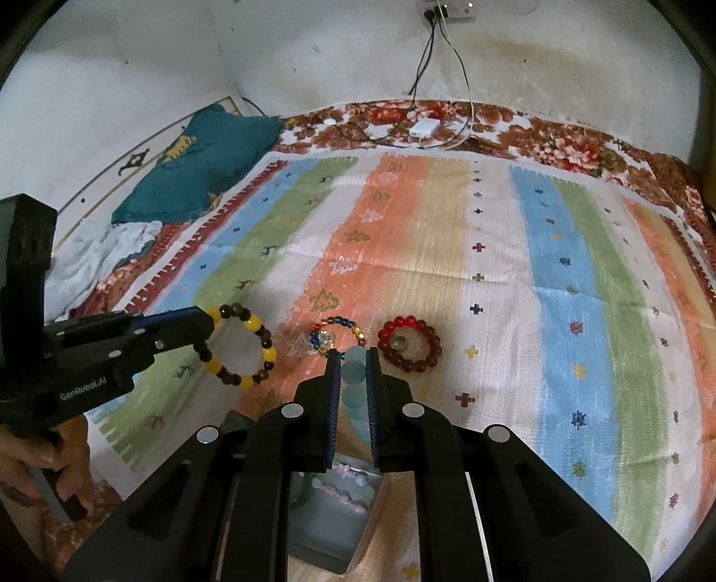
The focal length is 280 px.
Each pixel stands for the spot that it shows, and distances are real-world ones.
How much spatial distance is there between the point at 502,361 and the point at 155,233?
2.658 ft

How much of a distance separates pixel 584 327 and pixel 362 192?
464 mm

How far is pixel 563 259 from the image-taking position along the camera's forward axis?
0.33 metres

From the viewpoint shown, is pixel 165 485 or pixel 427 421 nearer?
pixel 165 485

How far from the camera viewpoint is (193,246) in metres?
0.52

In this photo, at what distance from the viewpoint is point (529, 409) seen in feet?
0.71

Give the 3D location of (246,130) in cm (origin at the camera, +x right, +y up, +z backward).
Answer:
(-38.9, 57.7, -79.0)

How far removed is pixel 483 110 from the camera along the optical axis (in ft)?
2.25

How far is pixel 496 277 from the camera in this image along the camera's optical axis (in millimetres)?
335

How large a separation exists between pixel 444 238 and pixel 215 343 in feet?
1.21

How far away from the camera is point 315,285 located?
0.38m

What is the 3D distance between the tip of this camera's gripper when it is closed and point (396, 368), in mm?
163

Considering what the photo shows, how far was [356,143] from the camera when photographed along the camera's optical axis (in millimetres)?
744

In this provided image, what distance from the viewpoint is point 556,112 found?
0.60 m

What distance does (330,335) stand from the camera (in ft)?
1.06

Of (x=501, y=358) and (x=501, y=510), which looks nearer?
(x=501, y=510)

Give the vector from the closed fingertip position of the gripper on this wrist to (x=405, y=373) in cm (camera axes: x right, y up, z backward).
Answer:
(5.0, -4.6, -14.6)

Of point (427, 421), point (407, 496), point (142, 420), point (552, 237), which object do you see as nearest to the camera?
point (427, 421)

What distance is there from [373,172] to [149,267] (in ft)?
1.84

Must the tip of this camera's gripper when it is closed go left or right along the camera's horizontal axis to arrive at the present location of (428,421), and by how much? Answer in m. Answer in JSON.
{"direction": "right", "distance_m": 0.020}

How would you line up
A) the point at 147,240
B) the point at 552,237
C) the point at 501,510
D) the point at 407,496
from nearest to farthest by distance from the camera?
the point at 501,510 < the point at 407,496 < the point at 552,237 < the point at 147,240

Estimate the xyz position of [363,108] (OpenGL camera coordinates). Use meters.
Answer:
(0.023, 0.687, -0.856)

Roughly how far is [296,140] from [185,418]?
0.88 meters

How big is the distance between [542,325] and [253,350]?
1.165 feet

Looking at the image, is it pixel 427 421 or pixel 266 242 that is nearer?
pixel 427 421

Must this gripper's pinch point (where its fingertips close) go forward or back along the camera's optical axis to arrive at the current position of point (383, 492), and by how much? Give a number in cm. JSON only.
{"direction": "forward", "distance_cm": 6.2}

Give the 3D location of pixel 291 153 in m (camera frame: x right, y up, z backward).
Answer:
(-0.205, 0.443, -0.773)
